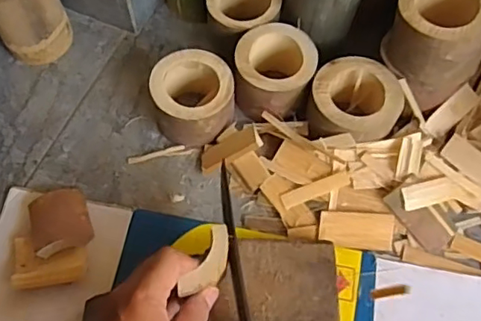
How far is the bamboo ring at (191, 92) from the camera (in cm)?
63.8
